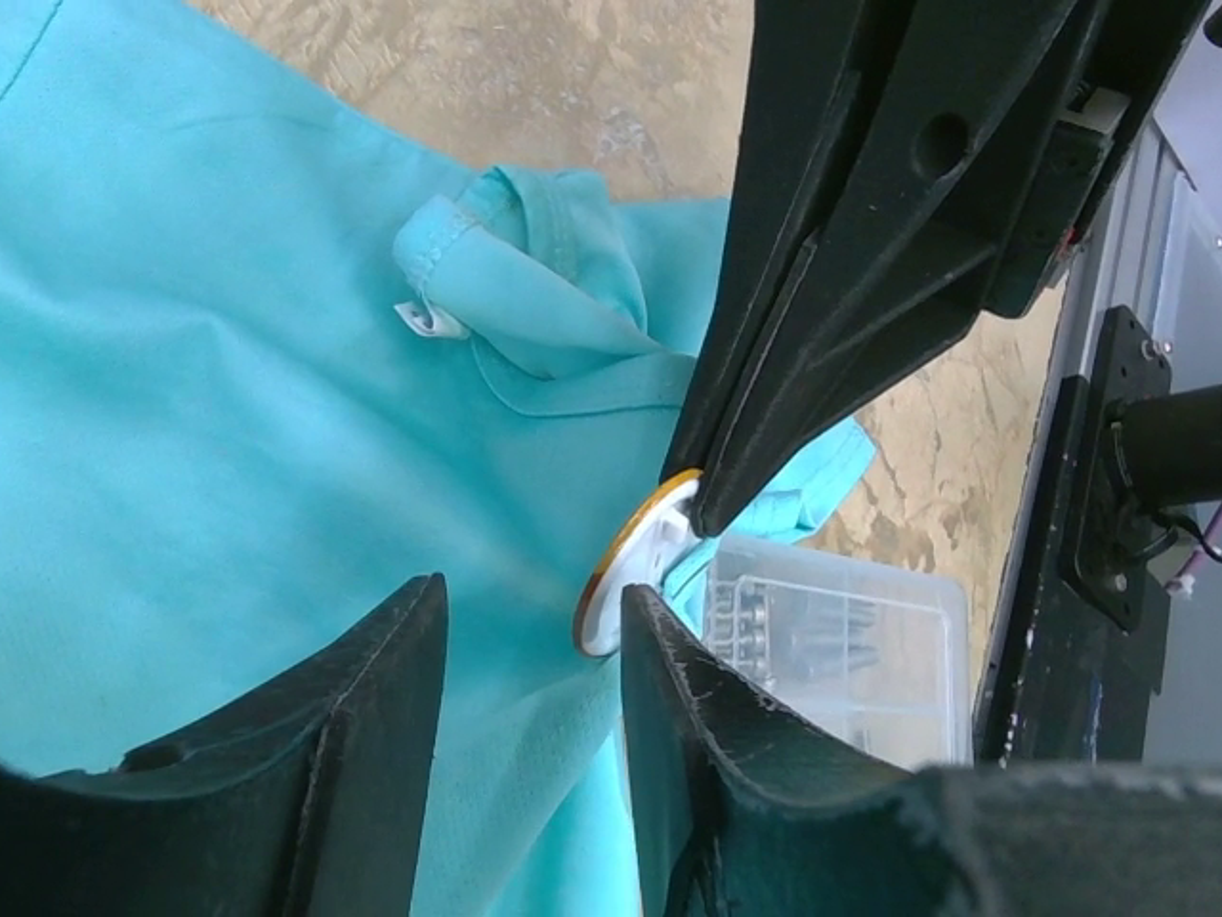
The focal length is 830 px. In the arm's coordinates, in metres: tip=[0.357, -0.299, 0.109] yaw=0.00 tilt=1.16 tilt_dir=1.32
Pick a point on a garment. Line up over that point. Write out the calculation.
Garment: pixel (126, 447)
Where the gripper would land: (371, 623)
Error right in the image ≈ -0.066 m
Error up in the image ≈ 0.038 m
Image right, in the arm's axes = (cos(yaw), sin(yaw)) = (cos(0.00), sin(0.00)) = (1.000, 0.000)
Image up, in the arm's axes = (-sin(yaw), cos(yaw)) = (0.000, 1.000)
Move = error right · image right + error up · image up = -0.066 · (1.000, 0.000) + 0.038 · (0.000, 1.000) = (-0.066, 0.038) m
Target = tip + move = (0.357, -0.299) + (-0.066, 0.038) = (0.291, -0.261) m
Distance to move = √((-0.066)² + 0.038²) = 0.076 m
Lined up before moving (within 0.02 m)? 0.076 ≥ 0.02, so no
